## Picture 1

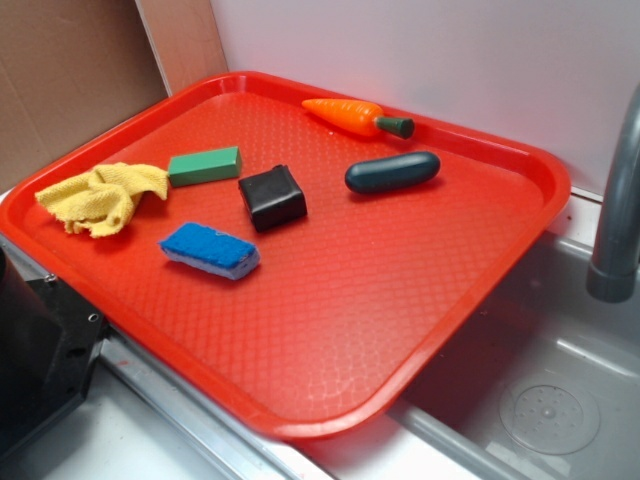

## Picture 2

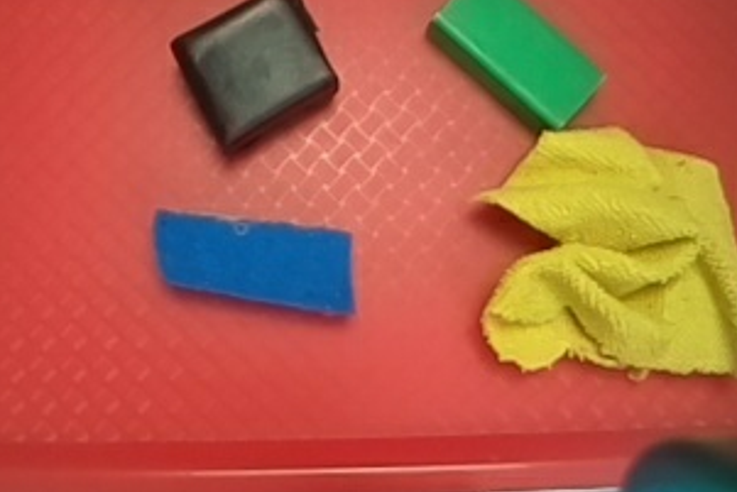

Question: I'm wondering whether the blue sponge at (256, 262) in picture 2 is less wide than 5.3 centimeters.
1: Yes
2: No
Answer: 1

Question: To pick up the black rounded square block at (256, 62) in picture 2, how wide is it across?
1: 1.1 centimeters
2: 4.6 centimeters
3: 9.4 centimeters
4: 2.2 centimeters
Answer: 2

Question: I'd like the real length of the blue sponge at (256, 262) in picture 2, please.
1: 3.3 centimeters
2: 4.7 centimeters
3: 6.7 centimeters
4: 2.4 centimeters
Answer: 3

